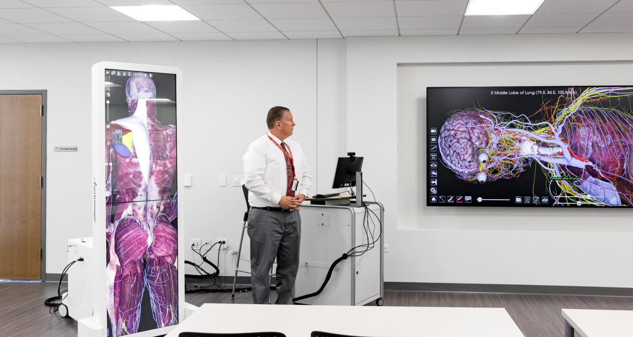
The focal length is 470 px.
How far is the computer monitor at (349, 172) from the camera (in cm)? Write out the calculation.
Edges: (351, 152), (344, 187)
Real span: about 29.0 cm
Apparent span = sqrt((351 - 344)^2 + (187 - 152)^2) = 36 px
Distance = focal length * real span / apparent span = 470 * 29.0 / 36 = 378.6 cm
